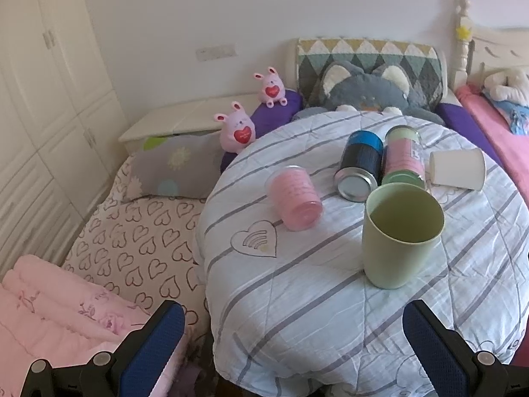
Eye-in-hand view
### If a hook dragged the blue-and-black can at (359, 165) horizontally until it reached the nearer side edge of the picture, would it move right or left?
right

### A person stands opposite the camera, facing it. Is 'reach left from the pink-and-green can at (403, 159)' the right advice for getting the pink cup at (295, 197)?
no

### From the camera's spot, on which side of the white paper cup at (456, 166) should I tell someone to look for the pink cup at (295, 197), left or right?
left

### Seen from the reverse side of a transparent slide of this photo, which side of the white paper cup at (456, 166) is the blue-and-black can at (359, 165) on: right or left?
right

